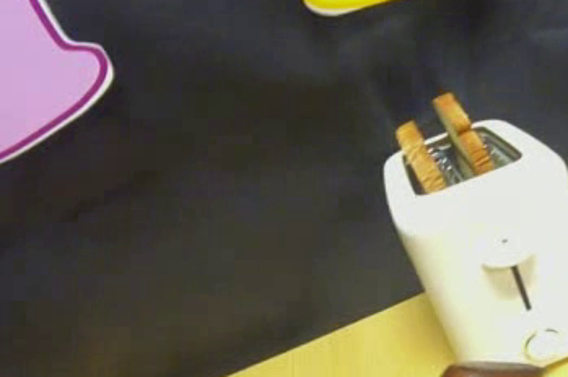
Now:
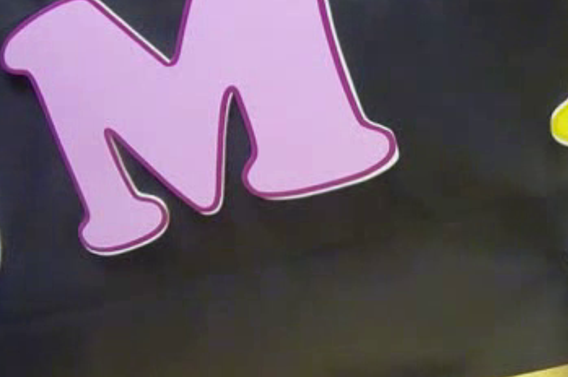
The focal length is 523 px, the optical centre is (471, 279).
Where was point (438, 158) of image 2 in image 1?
[178, 70]
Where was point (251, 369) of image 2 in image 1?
[62, 375]
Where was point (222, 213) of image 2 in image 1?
out of view
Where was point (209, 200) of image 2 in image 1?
out of view
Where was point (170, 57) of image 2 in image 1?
out of view
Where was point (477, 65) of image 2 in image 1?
out of view
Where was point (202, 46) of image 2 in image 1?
out of view
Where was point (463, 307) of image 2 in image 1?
[260, 249]
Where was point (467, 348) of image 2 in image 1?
[286, 299]
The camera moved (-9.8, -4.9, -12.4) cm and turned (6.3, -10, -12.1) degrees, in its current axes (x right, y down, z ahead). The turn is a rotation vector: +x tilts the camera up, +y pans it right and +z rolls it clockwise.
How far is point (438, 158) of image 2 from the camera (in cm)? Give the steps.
In image 1: (178, 70)
Lens distortion: too large to triangulate
Estimated depth ~ 49.4 cm
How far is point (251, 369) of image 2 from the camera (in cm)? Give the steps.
In image 1: (62, 375)
Lens distortion: too large to triangulate
Estimated depth ~ 60.4 cm
